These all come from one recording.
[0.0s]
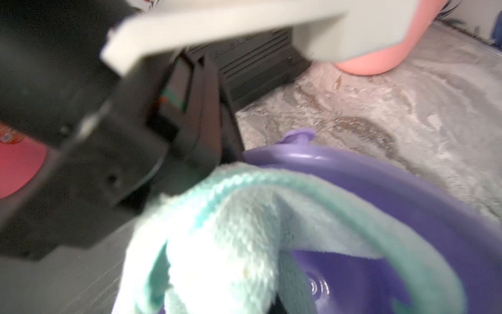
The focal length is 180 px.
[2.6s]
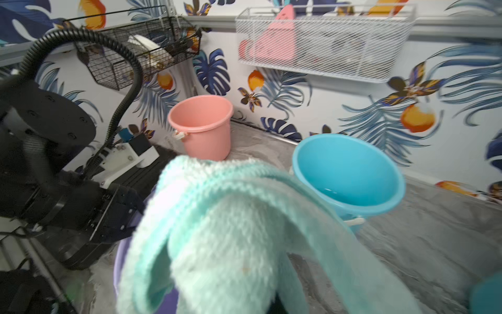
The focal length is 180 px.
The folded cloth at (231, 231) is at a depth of 5.5 cm.
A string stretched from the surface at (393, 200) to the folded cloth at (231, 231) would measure 38.8 cm.
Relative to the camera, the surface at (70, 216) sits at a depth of 18.7 cm.
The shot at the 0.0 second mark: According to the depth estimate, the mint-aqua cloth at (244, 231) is 5.3 cm from the camera.
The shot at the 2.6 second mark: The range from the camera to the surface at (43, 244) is 42.8 cm.
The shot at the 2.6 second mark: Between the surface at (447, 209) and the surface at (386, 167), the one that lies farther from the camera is the surface at (447, 209).
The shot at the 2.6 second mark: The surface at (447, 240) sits 44.3 cm from the camera.
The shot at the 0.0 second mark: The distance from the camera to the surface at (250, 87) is 39.9 cm.
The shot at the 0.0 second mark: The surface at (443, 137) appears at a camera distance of 31.4 cm.
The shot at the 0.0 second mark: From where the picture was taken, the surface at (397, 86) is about 38.3 cm away.
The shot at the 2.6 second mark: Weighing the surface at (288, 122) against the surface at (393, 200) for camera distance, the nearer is the surface at (393, 200).
